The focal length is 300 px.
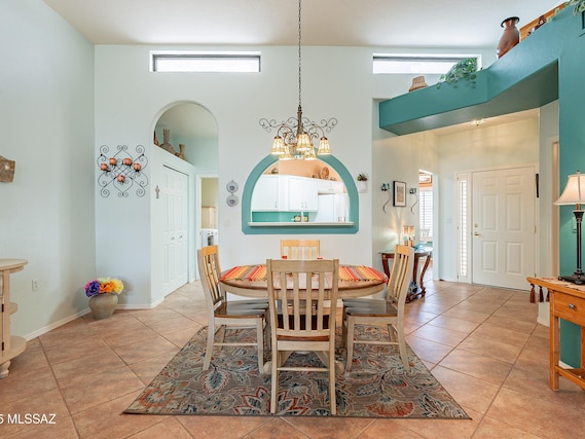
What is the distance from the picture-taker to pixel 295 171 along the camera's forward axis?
5832 mm

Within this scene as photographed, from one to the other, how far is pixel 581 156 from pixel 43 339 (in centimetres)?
495

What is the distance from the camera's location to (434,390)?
81.2 inches

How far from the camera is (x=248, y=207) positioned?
12.9 ft

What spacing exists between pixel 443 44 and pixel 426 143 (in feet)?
5.56

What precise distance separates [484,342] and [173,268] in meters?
4.28

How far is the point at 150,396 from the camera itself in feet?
6.59

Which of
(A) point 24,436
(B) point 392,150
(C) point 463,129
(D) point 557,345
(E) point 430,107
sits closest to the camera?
(A) point 24,436

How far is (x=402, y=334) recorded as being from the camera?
2.35m

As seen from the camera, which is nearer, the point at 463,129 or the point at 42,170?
the point at 42,170

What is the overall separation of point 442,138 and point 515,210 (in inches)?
70.3

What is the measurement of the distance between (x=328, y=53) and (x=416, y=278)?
3.43 metres

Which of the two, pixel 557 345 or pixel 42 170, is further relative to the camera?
pixel 42 170

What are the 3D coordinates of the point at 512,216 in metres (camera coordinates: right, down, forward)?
(3.59, -0.05, 4.85)

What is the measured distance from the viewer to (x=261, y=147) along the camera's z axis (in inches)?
155

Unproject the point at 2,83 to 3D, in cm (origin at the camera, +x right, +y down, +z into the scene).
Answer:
(-262, -123, 273)

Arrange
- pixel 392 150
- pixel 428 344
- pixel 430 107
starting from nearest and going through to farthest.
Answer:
pixel 428 344
pixel 430 107
pixel 392 150

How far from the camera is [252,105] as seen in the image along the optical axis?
3942 millimetres

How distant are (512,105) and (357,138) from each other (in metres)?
1.72

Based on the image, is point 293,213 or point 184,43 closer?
point 184,43

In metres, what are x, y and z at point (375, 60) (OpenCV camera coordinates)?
(1.15, -2.20, 4.13)

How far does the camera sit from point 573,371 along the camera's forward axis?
202 cm

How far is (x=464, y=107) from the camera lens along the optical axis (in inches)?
133
